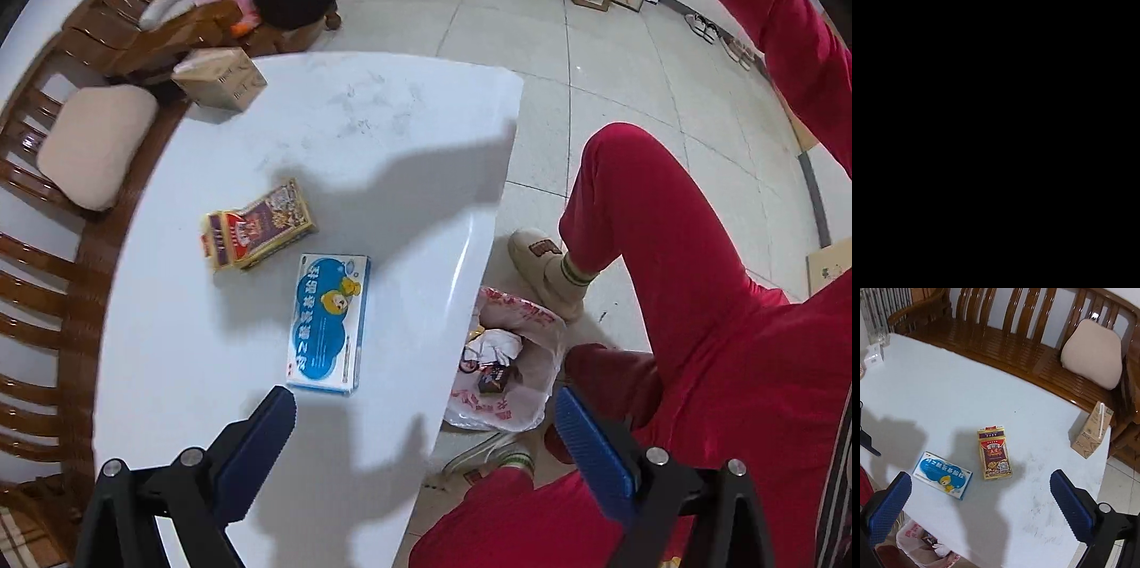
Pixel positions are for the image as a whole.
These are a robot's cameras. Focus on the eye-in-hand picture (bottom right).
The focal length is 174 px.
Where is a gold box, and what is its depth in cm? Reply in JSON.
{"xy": [994, 452], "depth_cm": 35.7}
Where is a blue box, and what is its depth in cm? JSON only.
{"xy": [943, 475], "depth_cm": 32.3}
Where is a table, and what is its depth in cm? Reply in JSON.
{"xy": [1038, 511], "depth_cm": 30.2}
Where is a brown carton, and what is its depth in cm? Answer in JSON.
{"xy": [1091, 431], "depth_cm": 32.2}
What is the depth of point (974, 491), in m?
0.328
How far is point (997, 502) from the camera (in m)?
0.315
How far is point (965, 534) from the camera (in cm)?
27.8
